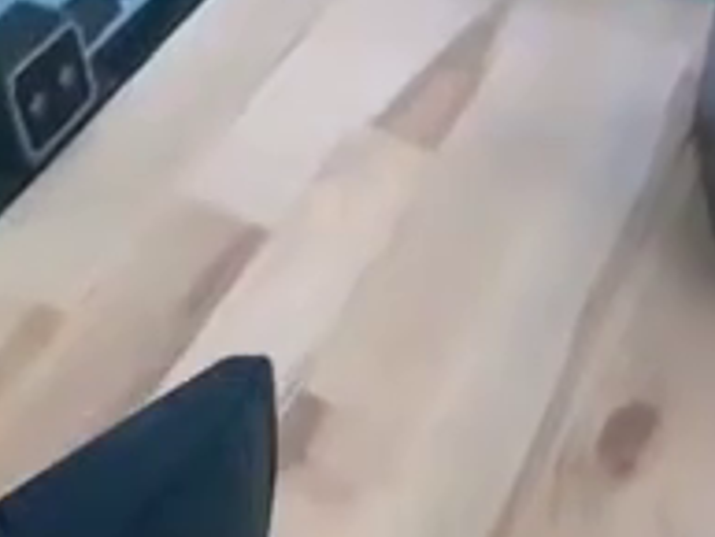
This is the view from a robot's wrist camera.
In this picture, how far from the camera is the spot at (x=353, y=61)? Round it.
21 inches
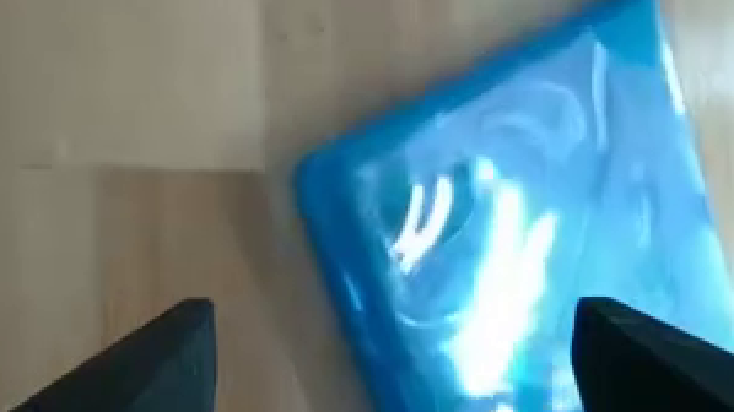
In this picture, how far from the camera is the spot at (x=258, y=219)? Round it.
5 inches
